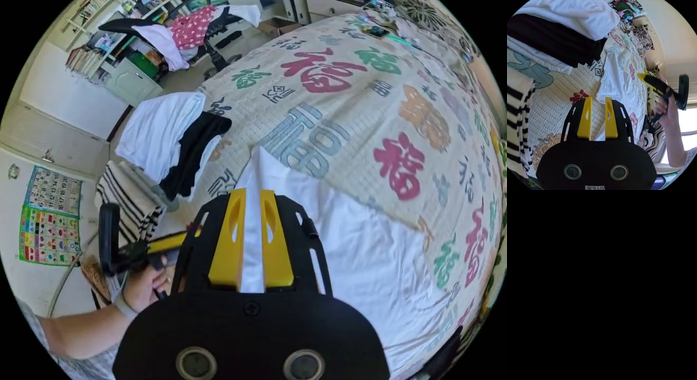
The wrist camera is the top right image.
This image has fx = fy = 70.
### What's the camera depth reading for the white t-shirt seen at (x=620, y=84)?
That's 27.3 centimetres.

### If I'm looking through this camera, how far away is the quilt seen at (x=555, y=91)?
12.0 centimetres.

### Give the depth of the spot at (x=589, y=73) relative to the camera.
Roughly 18.3 centimetres from the viewpoint.

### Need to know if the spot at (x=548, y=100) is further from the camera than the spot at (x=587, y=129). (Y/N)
Y

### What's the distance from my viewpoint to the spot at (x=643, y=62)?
Its depth is about 114.6 centimetres.

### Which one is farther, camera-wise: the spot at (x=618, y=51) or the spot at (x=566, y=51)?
The spot at (x=618, y=51), it's more distant.

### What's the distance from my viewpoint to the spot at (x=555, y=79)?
The spot at (x=555, y=79) sits about 12.2 centimetres away.

